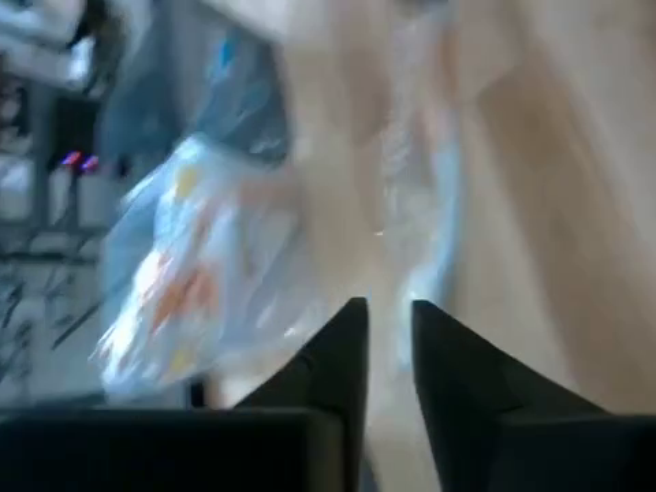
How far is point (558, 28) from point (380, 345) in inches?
7.12

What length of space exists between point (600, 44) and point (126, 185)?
40.4cm

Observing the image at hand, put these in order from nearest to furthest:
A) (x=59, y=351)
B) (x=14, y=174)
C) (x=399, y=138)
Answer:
(x=399, y=138) < (x=14, y=174) < (x=59, y=351)

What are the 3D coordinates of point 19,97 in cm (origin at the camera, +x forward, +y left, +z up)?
(339.0, 227.7, 109.8)

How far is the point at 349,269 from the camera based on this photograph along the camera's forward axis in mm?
278

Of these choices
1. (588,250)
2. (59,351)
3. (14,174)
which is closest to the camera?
(588,250)

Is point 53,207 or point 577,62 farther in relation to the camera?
point 53,207

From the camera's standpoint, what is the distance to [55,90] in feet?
11.39

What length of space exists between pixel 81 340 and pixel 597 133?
4.16 meters

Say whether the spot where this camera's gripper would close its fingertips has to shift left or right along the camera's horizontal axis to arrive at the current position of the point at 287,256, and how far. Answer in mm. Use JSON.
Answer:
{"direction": "left", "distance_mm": 42}

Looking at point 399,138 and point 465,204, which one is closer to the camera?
point 465,204

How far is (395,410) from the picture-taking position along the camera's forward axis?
24.2cm

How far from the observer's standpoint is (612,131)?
0.17 meters

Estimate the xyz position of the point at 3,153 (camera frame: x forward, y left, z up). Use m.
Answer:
(3.263, 2.307, 0.656)

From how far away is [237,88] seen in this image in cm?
31.6

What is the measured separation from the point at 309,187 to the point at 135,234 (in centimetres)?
18.8

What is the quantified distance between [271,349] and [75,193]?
12.381 ft

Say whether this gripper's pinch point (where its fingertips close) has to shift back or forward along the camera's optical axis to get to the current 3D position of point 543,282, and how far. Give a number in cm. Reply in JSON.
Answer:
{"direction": "forward", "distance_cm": 7.7}

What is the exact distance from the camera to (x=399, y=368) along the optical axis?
0.794ft

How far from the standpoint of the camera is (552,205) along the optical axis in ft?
0.61

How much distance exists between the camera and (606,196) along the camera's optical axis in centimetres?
16.9

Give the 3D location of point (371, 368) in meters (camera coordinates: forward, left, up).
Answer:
(0.258, -0.025, -0.072)

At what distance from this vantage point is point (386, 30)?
0.882 feet

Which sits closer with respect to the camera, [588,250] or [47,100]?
[588,250]

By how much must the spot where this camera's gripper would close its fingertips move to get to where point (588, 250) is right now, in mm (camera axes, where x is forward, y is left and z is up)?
(64, -89, 18)

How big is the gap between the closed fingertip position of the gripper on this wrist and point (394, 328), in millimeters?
143

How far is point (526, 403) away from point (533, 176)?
158 millimetres
